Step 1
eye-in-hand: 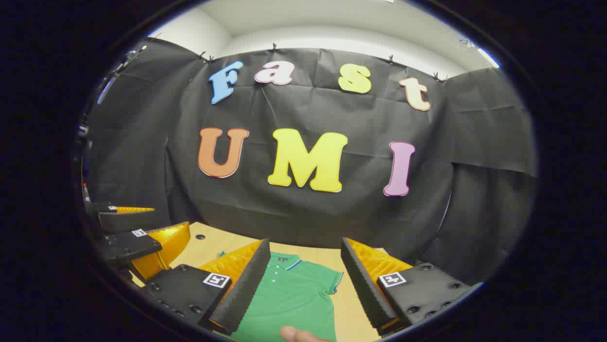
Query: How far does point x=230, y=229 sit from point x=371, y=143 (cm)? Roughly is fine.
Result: around 93 centimeters
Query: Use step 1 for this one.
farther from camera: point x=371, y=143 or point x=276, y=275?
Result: point x=371, y=143
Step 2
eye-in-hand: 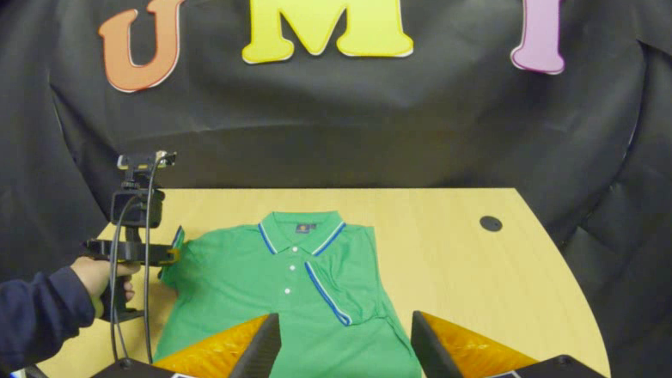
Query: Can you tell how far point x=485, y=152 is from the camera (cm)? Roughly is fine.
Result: around 61 centimeters
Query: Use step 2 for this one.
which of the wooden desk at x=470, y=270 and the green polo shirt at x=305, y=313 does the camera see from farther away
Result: the wooden desk
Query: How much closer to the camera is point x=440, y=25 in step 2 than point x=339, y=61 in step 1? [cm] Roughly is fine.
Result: 40 centimeters
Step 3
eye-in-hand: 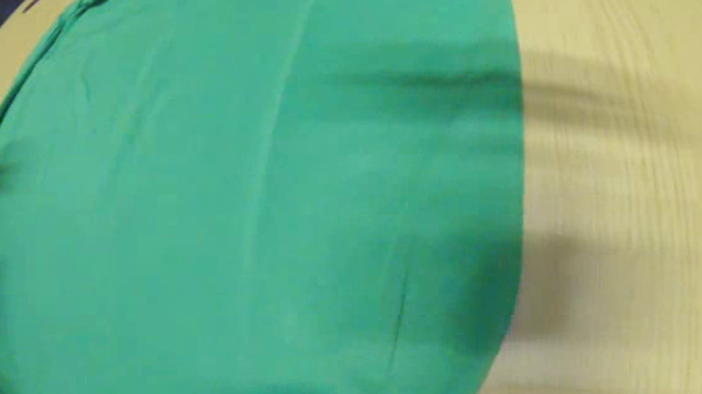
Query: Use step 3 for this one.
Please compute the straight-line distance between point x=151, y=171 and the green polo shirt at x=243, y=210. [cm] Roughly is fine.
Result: around 6 centimeters
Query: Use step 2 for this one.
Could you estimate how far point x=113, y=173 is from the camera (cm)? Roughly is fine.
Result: around 66 centimeters
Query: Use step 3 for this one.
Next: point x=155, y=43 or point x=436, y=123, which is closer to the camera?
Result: point x=436, y=123
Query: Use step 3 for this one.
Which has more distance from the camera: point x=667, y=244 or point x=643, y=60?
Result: point x=643, y=60
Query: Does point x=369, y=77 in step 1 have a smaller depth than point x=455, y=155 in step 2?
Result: no
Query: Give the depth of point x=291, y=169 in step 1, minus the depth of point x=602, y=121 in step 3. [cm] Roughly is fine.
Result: 61 centimeters
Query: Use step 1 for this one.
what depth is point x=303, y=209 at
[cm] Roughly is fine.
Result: around 73 centimeters
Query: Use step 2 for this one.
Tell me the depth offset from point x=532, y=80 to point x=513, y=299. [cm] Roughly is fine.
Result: around -10 centimeters
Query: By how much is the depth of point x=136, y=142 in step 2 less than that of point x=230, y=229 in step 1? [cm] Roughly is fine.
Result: 13 centimeters
